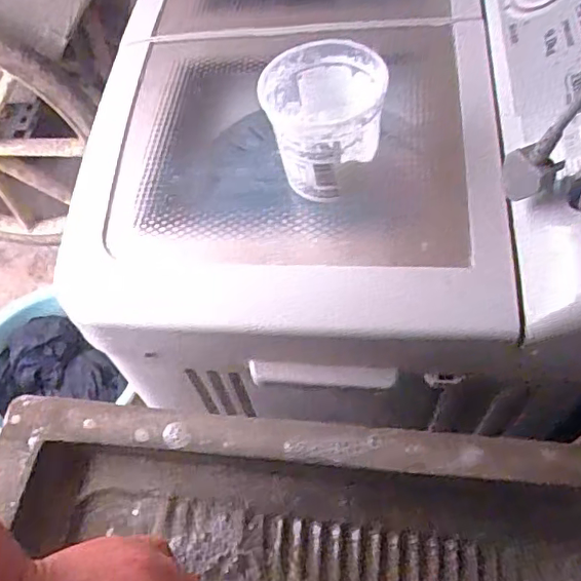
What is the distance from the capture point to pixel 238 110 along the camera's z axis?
2.008 ft

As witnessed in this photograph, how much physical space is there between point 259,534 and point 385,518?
0.312ft

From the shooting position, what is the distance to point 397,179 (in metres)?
0.502

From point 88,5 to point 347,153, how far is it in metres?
0.844

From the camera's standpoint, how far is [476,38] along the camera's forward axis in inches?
21.72

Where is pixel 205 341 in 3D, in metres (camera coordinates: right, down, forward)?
(-0.066, 0.039, 0.459)

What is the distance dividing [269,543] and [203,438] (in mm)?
90

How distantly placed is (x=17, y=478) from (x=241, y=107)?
1.323ft

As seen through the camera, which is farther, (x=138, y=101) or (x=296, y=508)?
(x=138, y=101)

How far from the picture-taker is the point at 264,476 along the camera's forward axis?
450 mm

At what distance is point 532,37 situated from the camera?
0.501 metres

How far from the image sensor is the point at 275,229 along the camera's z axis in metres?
0.474

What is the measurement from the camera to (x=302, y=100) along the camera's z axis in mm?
471

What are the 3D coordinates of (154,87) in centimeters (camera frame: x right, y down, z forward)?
(-13.5, -20.2, 58.8)

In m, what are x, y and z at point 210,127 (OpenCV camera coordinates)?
(-0.080, -0.163, 0.591)

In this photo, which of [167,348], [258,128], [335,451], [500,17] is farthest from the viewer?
[258,128]

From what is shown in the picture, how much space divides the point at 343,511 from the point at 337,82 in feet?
1.074

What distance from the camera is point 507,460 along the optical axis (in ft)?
1.348

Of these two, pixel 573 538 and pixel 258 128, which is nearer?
pixel 573 538

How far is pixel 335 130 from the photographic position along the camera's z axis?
402 millimetres

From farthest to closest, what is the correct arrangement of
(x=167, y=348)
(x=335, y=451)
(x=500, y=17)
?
(x=500, y=17)
(x=167, y=348)
(x=335, y=451)

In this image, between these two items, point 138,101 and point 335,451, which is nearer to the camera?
point 335,451

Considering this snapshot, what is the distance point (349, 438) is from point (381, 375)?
57mm
